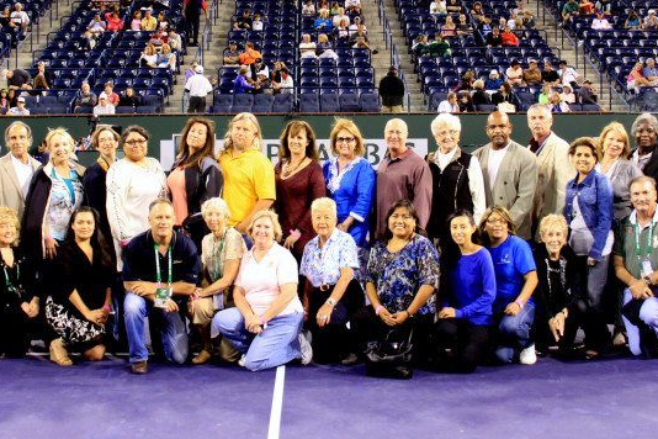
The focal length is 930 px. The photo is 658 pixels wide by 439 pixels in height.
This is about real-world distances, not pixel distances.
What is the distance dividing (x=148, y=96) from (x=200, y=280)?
13781 mm

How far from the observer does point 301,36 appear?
81.4 ft

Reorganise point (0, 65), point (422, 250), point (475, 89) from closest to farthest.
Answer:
point (422, 250) → point (475, 89) → point (0, 65)

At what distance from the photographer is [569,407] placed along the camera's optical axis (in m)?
6.40

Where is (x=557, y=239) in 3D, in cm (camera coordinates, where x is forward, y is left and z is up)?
(769, -187, -16)

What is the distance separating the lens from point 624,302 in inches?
316

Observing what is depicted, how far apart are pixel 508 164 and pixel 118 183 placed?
340 cm

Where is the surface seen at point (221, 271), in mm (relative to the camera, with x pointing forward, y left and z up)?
(7757, 897, -431)

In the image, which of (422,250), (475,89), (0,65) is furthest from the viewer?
(0,65)

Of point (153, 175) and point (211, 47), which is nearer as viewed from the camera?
point (153, 175)

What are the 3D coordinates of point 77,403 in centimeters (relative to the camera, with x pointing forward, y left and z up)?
(647, 174, -126)

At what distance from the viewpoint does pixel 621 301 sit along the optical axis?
806 centimetres

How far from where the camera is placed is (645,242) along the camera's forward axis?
7806 mm

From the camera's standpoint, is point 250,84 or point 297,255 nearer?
point 297,255

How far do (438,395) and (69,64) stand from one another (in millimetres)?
19670

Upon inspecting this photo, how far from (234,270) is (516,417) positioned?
267 cm

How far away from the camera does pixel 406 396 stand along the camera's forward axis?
6715mm

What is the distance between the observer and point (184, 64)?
2444 cm

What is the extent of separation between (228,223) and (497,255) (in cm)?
229

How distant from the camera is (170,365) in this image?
25.1 feet

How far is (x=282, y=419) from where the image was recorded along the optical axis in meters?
6.09

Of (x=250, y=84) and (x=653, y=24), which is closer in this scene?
(x=250, y=84)

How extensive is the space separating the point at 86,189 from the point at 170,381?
1.99m
